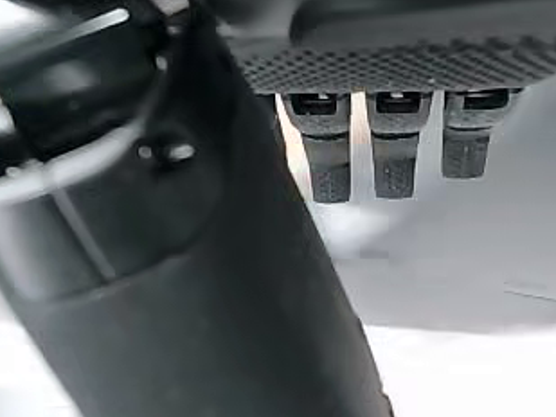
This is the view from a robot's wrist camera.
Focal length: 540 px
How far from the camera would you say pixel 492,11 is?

The camera is 62 mm from pixel 492,11.

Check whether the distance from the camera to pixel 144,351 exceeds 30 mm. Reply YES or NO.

YES

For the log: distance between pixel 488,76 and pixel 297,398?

Roughly 57 mm in a straight line.

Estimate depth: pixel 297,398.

I'd estimate 72 mm.

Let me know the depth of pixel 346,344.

Depth: 78 mm.

